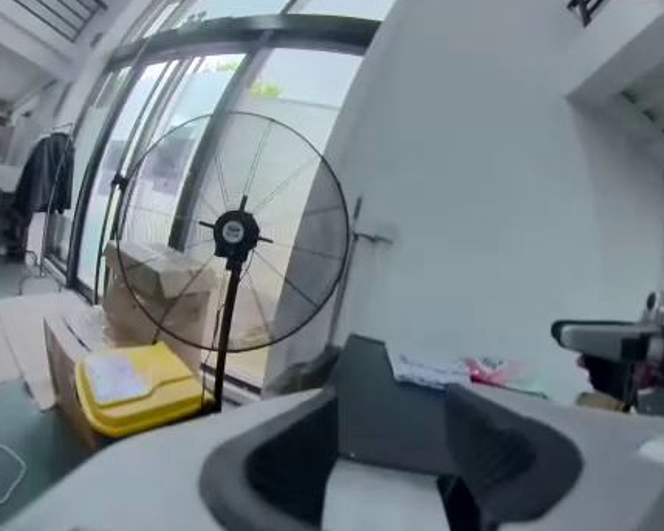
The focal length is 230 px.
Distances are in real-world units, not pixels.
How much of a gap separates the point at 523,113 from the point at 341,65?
1.173 meters

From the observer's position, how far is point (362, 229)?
957mm

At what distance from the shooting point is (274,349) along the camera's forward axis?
3.321 ft

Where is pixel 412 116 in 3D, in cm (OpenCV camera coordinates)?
(33.7, -68.4, 91.8)

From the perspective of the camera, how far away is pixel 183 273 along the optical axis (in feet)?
3.302

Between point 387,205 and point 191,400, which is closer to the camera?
point 191,400

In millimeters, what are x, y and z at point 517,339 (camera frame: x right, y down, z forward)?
(842, 349, 830)

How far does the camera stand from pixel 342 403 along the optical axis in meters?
0.352

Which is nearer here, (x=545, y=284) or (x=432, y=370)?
(x=432, y=370)

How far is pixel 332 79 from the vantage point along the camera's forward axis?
4.318 ft

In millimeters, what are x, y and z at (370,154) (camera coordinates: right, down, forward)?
(155, -489, 959)

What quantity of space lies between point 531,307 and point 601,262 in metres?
0.534

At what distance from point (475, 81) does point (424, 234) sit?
33.87 inches

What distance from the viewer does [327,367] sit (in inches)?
32.28

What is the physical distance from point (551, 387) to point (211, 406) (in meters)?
1.515

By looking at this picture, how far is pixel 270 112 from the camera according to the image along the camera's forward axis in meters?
1.387

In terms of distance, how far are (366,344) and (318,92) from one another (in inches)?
59.70

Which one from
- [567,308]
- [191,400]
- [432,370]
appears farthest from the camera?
[567,308]

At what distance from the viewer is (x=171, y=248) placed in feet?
4.330

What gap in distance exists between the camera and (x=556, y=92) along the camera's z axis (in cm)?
74.5

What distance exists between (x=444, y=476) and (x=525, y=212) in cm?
109.0

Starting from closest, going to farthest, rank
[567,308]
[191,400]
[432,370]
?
[432,370] → [191,400] → [567,308]

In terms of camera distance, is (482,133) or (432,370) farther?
(482,133)
